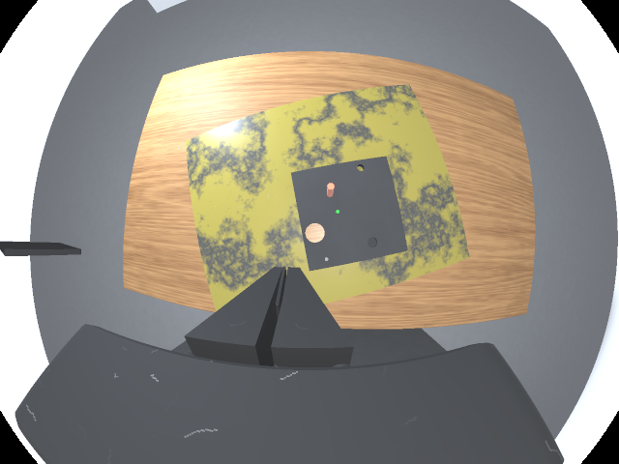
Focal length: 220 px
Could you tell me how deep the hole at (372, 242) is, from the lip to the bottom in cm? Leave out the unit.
0.8
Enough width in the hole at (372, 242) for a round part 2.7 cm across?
No
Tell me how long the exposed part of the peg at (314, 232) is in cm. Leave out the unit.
3.7
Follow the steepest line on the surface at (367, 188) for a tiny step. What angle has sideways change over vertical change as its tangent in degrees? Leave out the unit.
90
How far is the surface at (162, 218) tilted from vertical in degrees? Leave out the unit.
90
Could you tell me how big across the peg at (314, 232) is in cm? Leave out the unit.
3.1
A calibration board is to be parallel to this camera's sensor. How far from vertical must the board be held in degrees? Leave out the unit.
86
